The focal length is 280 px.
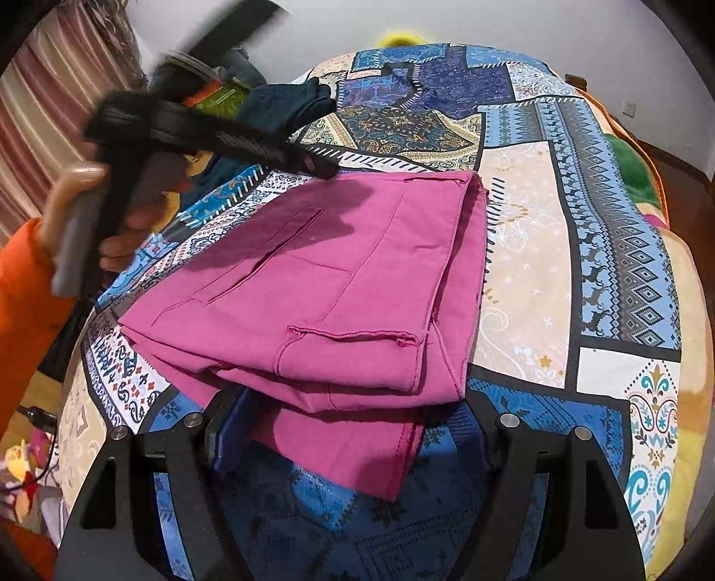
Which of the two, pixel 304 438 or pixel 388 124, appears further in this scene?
pixel 388 124

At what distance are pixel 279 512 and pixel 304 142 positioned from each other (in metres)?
0.391

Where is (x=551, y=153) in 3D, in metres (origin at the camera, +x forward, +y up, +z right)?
(0.220, 0.163, 0.230)

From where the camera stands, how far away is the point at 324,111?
41.4 centimetres

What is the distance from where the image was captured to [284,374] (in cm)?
9.0

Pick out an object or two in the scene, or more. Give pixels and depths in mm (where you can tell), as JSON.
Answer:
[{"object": "pink pants", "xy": [340, 286]}, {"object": "patchwork bedspread", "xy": [536, 250], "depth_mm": 152}]

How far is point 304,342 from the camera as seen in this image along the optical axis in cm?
9.5

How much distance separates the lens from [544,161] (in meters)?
0.220

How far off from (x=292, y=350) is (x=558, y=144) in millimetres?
351

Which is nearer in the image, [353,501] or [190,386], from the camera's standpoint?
[353,501]

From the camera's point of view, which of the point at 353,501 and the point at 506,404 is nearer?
the point at 353,501

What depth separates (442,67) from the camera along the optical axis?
0.408 m

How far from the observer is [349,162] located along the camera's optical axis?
0.301m

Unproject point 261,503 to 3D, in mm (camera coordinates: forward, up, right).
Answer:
(78, -77, -33)

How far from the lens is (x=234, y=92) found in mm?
1242

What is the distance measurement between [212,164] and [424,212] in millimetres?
441

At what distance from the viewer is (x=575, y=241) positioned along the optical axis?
13.7 cm

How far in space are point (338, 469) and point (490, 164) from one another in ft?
1.048
